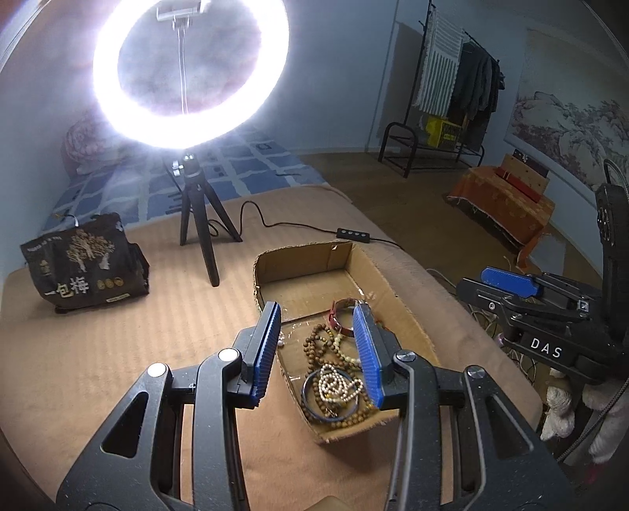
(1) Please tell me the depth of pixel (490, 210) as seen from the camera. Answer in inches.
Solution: 49.9 inches.
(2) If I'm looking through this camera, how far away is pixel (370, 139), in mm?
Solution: Estimated at 2038 millimetres.
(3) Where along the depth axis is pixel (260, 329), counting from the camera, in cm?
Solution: About 9.9 centimetres.
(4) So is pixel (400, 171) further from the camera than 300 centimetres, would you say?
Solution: No
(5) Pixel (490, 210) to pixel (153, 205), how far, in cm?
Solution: The distance is about 174.4 centimetres.
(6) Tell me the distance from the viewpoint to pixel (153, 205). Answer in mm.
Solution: Somewhere near 537 millimetres.
